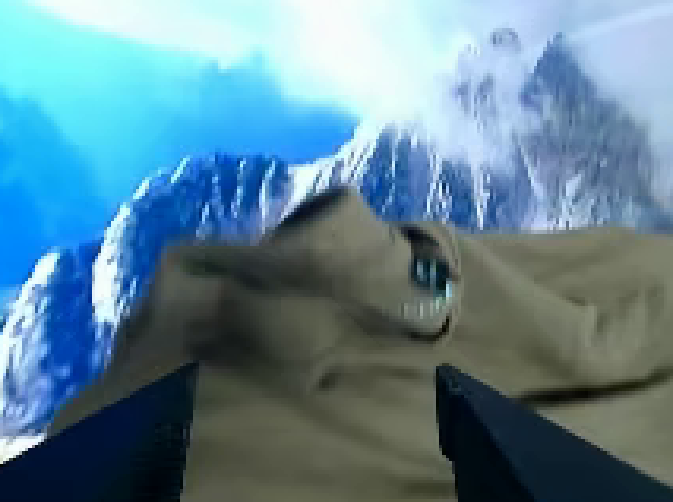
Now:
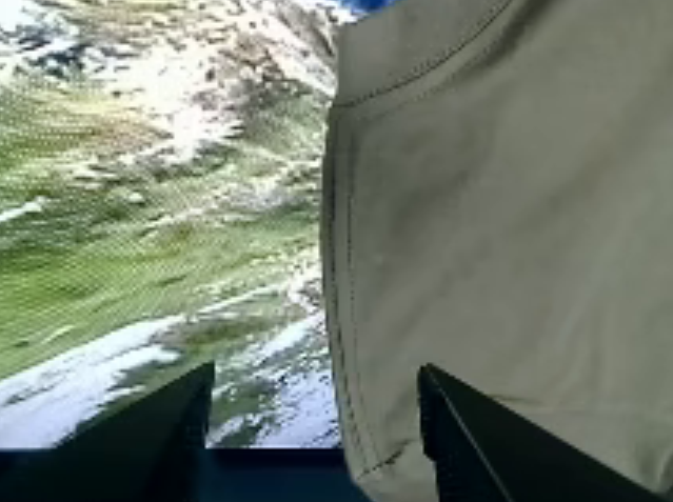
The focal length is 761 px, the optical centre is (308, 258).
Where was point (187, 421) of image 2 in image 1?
on the gripper
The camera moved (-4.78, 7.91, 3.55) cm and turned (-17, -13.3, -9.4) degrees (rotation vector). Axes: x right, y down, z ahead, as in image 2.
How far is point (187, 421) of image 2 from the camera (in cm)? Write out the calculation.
Same point in image 1: it moves with the camera, so can't triangulate
Depth by eye ≈ 13.8 cm
